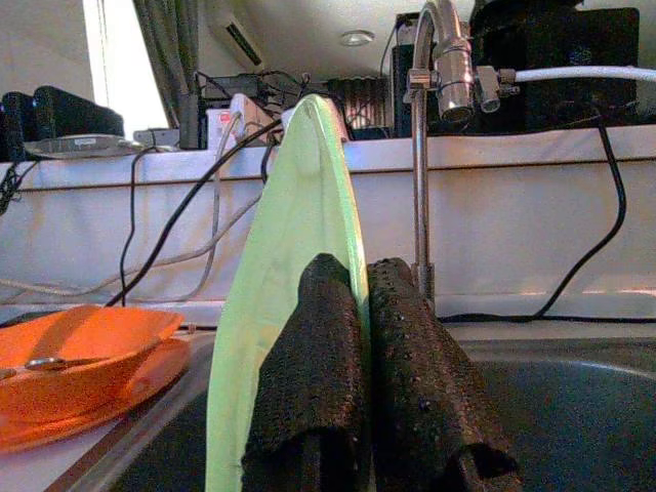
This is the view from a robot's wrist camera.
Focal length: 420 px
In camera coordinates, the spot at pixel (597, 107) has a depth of 487 mm.
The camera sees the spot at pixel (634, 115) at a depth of 462 mm.
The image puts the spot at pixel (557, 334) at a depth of 458 mm.
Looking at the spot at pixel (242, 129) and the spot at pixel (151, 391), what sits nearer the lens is the spot at pixel (151, 391).
